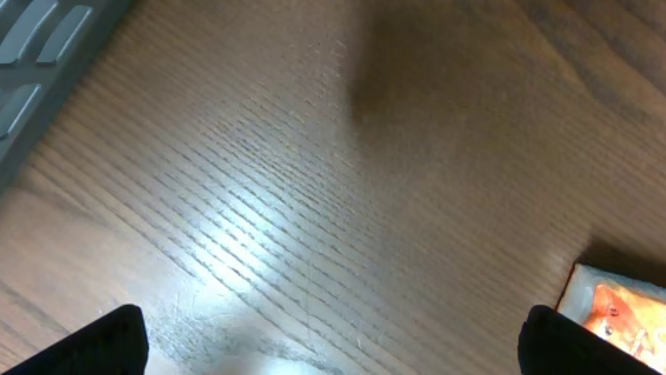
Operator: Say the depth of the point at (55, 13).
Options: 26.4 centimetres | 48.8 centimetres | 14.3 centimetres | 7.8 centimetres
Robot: 14.3 centimetres
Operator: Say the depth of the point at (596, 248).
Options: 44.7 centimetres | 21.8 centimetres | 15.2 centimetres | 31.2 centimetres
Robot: 21.8 centimetres
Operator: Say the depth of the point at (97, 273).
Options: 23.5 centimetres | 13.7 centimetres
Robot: 23.5 centimetres
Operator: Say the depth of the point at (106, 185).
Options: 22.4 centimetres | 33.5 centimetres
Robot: 22.4 centimetres
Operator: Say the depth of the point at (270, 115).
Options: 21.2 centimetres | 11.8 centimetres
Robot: 21.2 centimetres
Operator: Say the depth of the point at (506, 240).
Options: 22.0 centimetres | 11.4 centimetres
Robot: 22.0 centimetres
